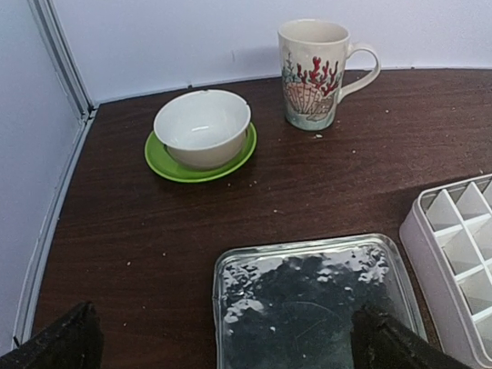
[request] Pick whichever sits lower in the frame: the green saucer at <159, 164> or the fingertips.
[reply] The fingertips
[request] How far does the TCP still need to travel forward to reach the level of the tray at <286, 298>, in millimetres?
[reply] 125 millimetres
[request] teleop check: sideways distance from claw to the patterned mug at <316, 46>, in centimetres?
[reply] Right: 10.3 centimetres
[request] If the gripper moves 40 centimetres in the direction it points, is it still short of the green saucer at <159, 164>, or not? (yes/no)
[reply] No
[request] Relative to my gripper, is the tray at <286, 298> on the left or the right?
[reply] Right
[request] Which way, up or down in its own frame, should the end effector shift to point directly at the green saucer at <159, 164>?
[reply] Down
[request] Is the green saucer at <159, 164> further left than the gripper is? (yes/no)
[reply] Yes
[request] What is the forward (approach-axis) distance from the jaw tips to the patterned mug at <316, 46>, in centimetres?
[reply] 29.0 centimetres
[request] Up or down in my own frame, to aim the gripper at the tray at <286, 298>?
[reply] Down
